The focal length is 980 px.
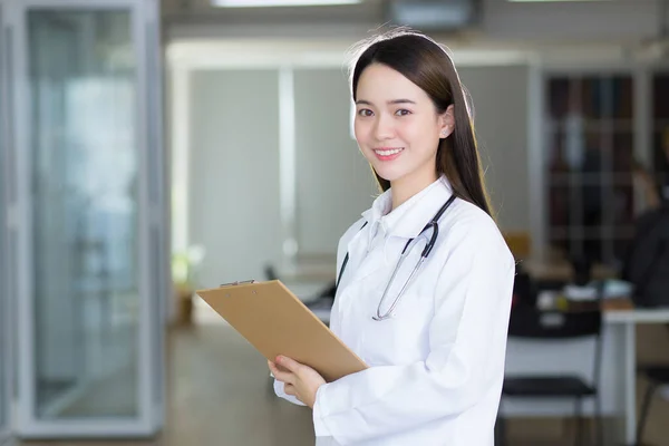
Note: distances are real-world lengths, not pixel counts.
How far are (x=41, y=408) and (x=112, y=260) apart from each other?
3.13 ft

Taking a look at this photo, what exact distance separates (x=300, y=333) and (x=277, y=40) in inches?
315

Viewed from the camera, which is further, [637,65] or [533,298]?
[637,65]

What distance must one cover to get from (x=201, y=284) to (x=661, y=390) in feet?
23.5

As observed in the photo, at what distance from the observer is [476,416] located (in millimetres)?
1626

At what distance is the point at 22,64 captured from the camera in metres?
5.56

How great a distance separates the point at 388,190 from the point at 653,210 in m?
4.10

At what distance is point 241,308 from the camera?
1.66 meters

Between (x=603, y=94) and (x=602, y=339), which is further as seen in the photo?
(x=603, y=94)

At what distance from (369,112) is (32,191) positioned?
4295 mm

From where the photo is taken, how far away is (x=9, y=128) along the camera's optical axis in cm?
557

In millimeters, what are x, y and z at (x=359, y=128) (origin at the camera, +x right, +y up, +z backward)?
(44, 166, -1727)

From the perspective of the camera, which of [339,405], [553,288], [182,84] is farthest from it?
[182,84]

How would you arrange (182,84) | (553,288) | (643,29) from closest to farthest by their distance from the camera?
(553,288)
(643,29)
(182,84)

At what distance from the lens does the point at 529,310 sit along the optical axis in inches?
183

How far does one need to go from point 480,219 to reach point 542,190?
971 centimetres

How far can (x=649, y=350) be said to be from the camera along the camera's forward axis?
8789 millimetres

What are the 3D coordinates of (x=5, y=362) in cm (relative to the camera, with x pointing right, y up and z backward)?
(-187, -80, -556)

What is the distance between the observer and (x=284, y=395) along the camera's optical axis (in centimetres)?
185

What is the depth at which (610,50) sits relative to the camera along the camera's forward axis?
11109mm

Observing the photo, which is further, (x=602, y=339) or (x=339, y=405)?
(x=602, y=339)

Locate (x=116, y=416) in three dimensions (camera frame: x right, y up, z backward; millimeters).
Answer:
(-1264, -1122, -5672)

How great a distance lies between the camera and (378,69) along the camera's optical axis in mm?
1682
